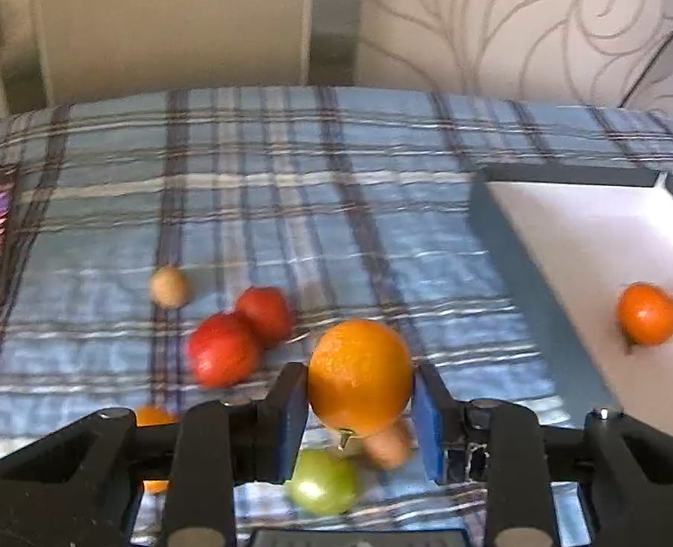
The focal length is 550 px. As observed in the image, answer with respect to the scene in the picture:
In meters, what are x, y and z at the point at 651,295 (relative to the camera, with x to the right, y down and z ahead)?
(0.172, 0.014, 0.270)

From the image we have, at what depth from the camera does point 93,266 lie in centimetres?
32.0

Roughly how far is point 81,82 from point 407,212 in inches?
15.10

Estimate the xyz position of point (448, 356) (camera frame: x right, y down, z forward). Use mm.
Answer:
(58, 44, 284)

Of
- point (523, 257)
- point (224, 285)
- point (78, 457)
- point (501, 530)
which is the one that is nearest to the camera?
point (501, 530)

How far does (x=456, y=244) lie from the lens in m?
0.357

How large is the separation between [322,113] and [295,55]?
0.131 metres

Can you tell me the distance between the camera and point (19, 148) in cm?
40.6

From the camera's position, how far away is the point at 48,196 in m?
0.372

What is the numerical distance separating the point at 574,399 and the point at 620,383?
43 millimetres

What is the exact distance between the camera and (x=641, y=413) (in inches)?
9.84

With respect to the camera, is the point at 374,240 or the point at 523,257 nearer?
the point at 523,257

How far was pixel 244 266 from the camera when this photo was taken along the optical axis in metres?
0.328

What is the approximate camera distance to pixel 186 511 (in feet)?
0.225

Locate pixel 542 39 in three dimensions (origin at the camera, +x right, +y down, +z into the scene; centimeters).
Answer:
(25.4, -28.9, 61.2)

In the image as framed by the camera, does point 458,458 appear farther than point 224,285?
No

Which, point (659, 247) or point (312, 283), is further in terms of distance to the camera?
point (659, 247)

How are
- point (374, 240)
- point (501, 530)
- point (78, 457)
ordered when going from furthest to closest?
point (374, 240) > point (78, 457) > point (501, 530)

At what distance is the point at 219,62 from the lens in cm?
53.4

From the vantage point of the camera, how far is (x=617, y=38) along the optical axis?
24.32 inches

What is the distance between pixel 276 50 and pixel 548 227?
0.333 m

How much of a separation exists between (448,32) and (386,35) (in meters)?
0.075

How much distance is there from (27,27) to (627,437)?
59.3 centimetres
